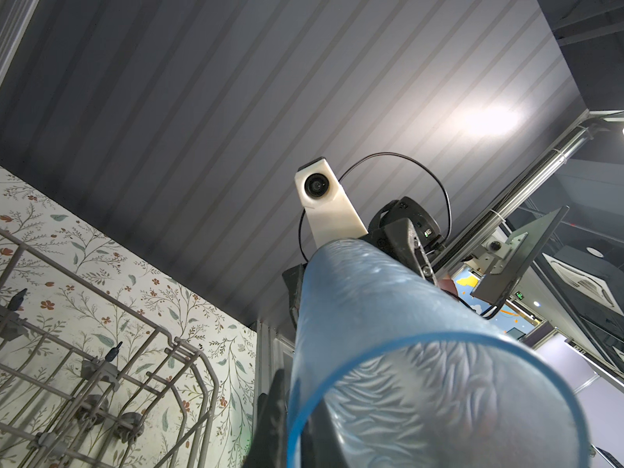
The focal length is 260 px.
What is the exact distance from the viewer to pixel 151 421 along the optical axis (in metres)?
0.357

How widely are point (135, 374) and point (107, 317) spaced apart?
105 mm

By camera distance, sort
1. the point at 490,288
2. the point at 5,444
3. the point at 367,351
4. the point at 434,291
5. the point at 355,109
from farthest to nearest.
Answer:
the point at 490,288 → the point at 355,109 → the point at 5,444 → the point at 434,291 → the point at 367,351

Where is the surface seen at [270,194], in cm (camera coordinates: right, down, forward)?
(-9.9, -8.7, 61.3)

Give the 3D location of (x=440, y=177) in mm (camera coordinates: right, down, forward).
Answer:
(314, -130, 672)

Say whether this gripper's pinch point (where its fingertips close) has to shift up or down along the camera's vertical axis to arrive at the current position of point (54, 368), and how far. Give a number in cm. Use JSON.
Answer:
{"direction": "down", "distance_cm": 11.2}

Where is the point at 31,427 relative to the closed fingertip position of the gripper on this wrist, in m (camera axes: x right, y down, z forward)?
(-0.299, 0.146, 0.170)

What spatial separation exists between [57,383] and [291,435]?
0.417 meters

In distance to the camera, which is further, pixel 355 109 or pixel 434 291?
pixel 355 109

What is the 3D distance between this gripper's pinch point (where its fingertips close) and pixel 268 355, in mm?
623

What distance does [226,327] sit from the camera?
2.018 feet

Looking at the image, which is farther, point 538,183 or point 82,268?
point 538,183

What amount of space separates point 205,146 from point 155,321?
347mm

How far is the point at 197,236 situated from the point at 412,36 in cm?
61.9

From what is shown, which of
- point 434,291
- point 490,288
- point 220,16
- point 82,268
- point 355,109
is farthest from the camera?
point 490,288

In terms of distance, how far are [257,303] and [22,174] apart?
1.920 ft

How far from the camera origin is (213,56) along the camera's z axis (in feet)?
1.646

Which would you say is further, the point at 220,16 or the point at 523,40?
the point at 523,40

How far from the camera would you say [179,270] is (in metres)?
0.643

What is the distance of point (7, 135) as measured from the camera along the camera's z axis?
1.595 feet

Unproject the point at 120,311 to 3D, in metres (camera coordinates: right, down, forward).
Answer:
(-0.338, 0.127, 0.439)

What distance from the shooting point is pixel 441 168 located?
2.182ft

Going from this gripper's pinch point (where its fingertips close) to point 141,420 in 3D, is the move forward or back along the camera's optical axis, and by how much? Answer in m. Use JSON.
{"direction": "forward", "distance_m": 0.215}

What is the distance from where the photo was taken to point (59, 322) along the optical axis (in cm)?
35.5

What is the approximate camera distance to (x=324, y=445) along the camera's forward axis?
0.204ft

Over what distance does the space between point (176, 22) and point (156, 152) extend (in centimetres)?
23.1

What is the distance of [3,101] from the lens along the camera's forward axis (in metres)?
0.468
